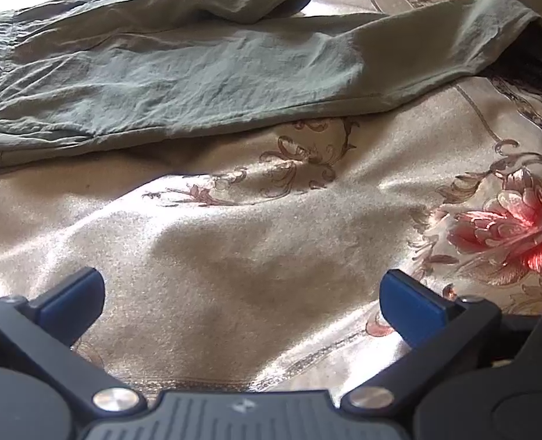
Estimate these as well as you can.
- Looking at this photo, what's the depth of the spot at (x=279, y=283), in centimeters? No need to be exact.
= 21
- Give me the range from the camera to the spot at (x=155, y=205). Report lengths in centimeters. No need to be exact.
= 24
- What is the depth value of the spot at (x=291, y=279), in centimeters? No need to be exact.
= 21
- How far is the spot at (x=459, y=95) to the spot at (x=279, y=283), in centimeters? No need to be exact.
= 24
- What's the z-distance of the spot at (x=459, y=95) from the camera, in centimeters? No need to be exact.
= 33
- Is the spot at (x=449, y=134) more remote from the camera than the spot at (x=358, y=248)? Yes or no?
= yes
- At what distance from the camera does the spot at (x=402, y=314) appear, in centimeters? No need to be exact.
= 12
